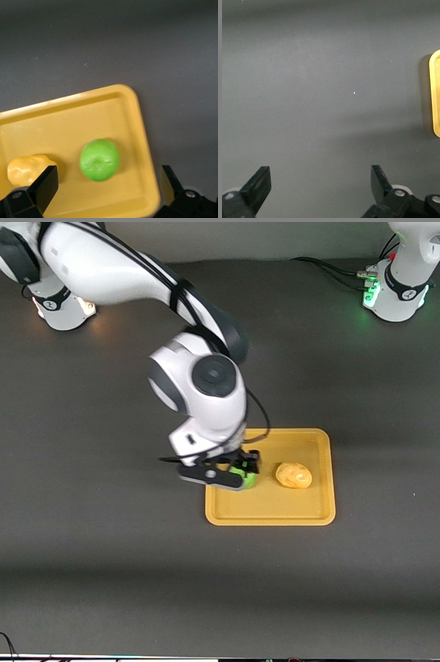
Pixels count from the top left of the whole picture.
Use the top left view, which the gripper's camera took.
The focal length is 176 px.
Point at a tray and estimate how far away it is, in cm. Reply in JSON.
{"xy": [62, 123], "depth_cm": 35.6}
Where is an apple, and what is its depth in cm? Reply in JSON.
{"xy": [100, 159], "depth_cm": 29.5}
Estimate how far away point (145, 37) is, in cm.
35.4
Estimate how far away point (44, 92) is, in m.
0.357
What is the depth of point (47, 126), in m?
0.356
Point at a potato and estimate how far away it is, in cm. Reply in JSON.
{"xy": [27, 169], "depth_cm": 30.8}
